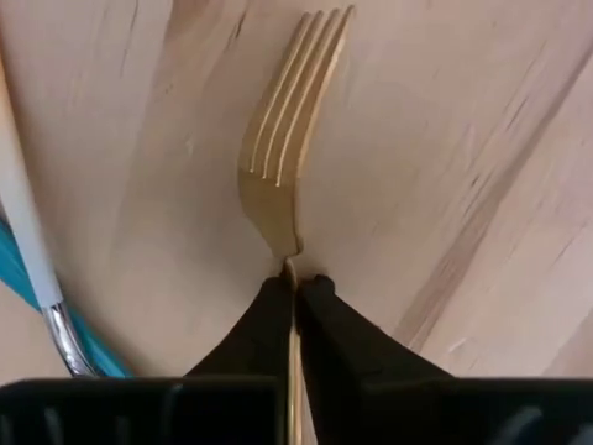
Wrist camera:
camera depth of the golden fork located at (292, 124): 87 mm
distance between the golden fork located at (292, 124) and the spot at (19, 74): 57 mm
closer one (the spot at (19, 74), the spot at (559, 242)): The spot at (19, 74)
